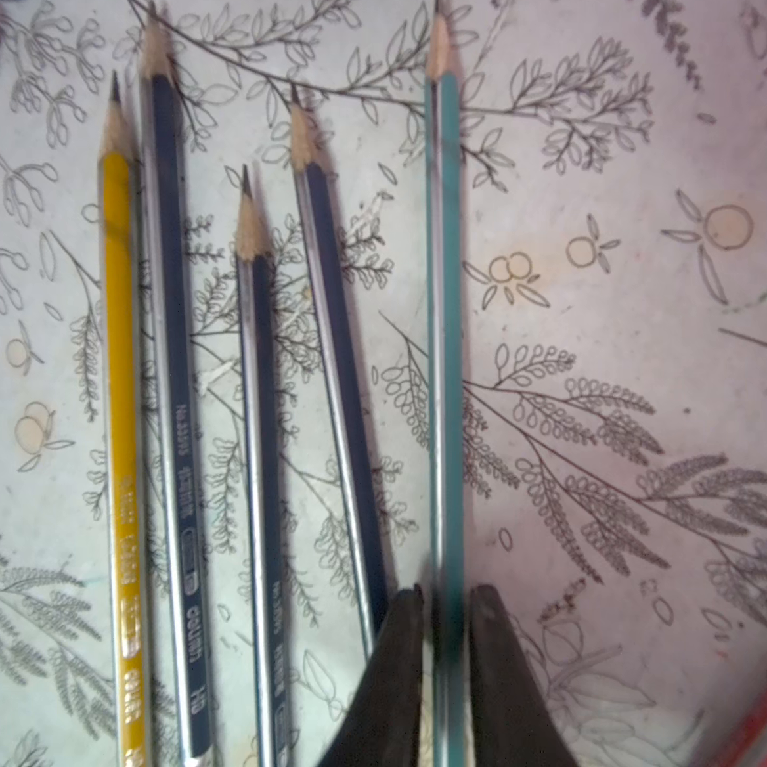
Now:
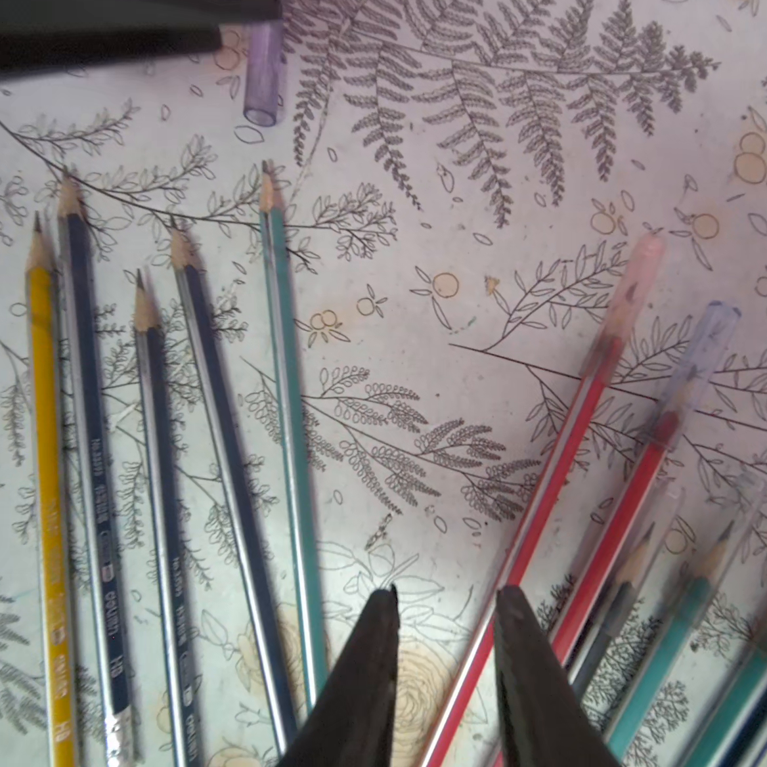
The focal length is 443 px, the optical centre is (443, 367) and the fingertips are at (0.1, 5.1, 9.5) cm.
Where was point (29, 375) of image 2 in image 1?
[102, 305]
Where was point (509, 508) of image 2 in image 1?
out of view
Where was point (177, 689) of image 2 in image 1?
[270, 741]
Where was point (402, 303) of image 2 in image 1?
[646, 251]
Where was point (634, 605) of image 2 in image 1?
out of view
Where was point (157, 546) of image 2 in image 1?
[253, 557]
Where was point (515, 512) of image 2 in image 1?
out of view
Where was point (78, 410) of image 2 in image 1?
[160, 360]
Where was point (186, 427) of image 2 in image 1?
[297, 404]
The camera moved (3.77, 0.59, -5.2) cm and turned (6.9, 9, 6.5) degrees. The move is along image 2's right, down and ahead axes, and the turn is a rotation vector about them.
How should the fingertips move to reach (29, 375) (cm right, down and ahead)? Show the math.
Match in image 1: (102, 305)
Lens distortion: small
Corrected for the turn = (102, 305) rotated by (-6.9, -9, -6.5) degrees = (-26, 402)
Disparity in x = -26 - 29 = -55 px
Pixels from centre = -26 - 443 = -469 px
Depth = (focal length * move right - pixels from centre * move ahead) / disparity = (443 * 3.77 - (-469) * (-5.2)) / (-55) = (1670.11 - 2438.8) / (-55) = -768.69 / (-55) = 14.0 cm
Right of the camera = (x - centre x) * depth / focal length = (29 - 443) * 14.0 / 443 = -13.1 cm
Down from the camera = (y - centre y) * depth / focal length = (375 - 367) * 14.0 / 443 = 0.3 cm
Offset = (right, down, depth) - fingertips = (-13.1, 0.3, 14.0) - (0.1, 5.1, 9.5) = (-13.2, -4.8, 4.5) cm
Would closing now pinch that exact spot? no
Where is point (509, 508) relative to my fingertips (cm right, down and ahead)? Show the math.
Match in image 1: out of view, so can't triangulate
Estimated depth ≈ 14.4 cm
Right of the camera ≈ 2.2 cm
Down from the camera ≈ 4.3 cm
Offset = (right, down, depth) - fingertips = (2.2, 4.3, 14.4) - (0.1, 5.1, 9.5) = (2.1, -0.8, 4.9) cm
Would closing now pinch that exact spot? no
